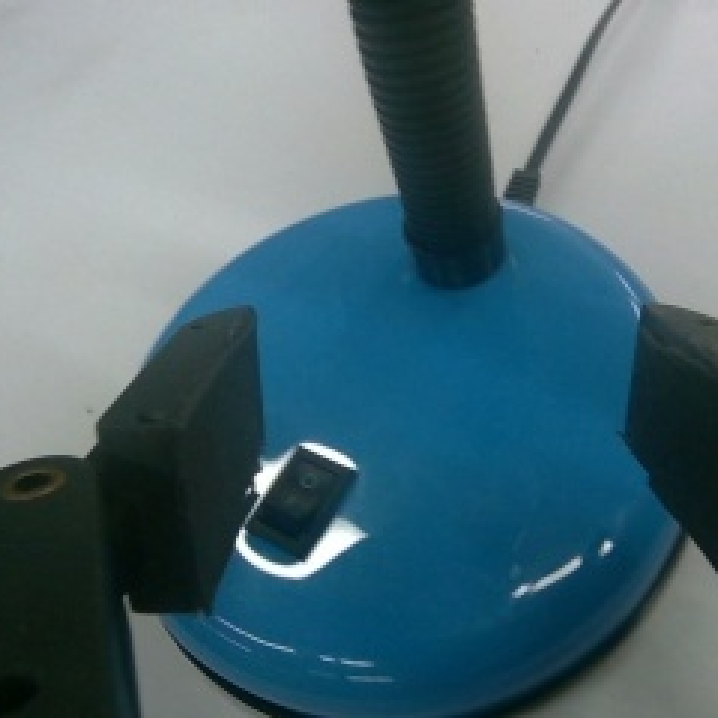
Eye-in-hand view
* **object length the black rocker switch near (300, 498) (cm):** 2
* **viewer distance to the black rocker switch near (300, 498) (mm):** 133
